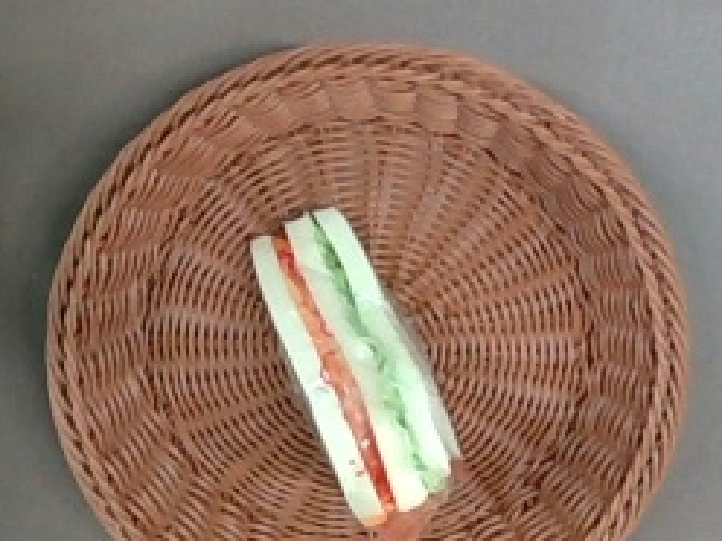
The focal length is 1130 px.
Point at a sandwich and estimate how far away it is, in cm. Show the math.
Position in the image: (356, 359)
Endpoints: (296, 218), (426, 526)
Apparent size = sqrt((426 - 296)**2 + (526 - 218)**2) = 334 px
Real size ~ 15.1 cm
Depth = focal length * real size / apparent size = 1130 * 15.1 / 334 = 51.1 cm
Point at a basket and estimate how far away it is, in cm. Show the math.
Position in the image: (516, 242)
Endpoints: (48, 350), (685, 350)
Apparent size = 685 - 48 = 637 px
Real size ~ 29.1 cm
Depth = focal length * real size / apparent size = 1130 * 29.1 / 637 = 51.6 cm
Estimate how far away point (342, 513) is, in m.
0.581
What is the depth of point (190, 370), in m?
0.561
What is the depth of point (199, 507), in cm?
56.6
